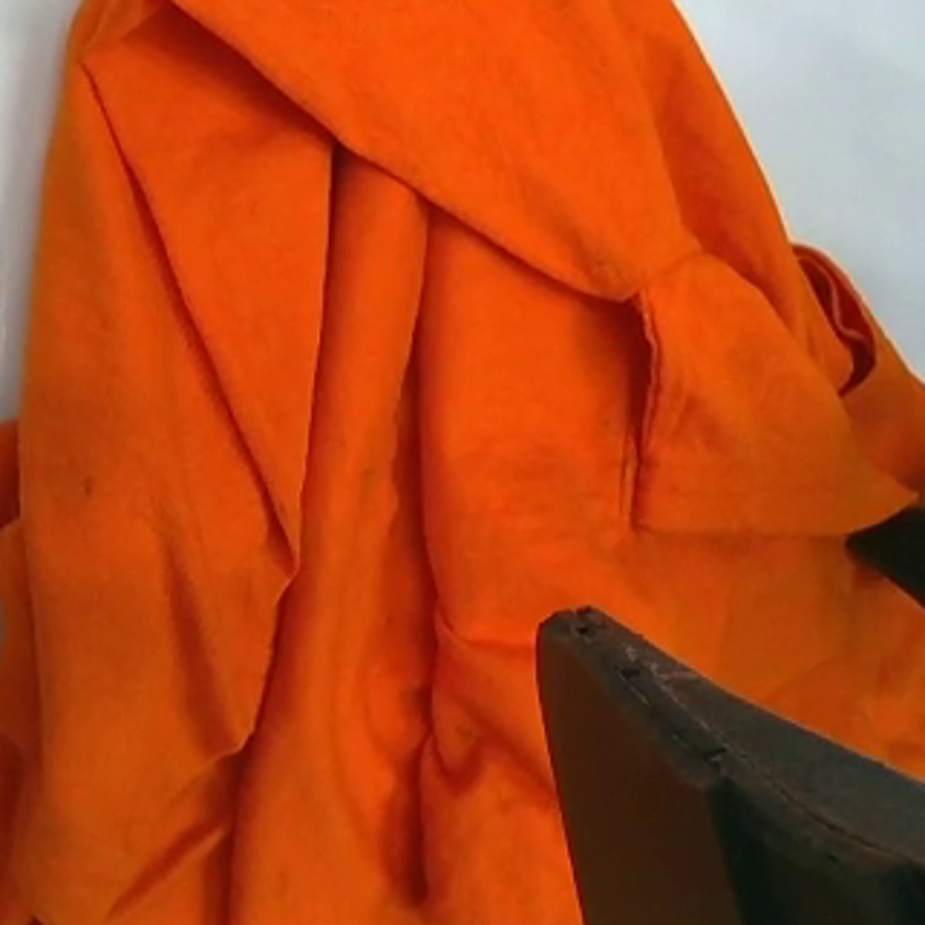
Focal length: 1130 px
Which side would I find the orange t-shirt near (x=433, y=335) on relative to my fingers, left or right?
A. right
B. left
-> A. right
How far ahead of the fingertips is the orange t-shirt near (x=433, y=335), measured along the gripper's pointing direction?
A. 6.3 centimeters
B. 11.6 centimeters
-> B. 11.6 centimeters
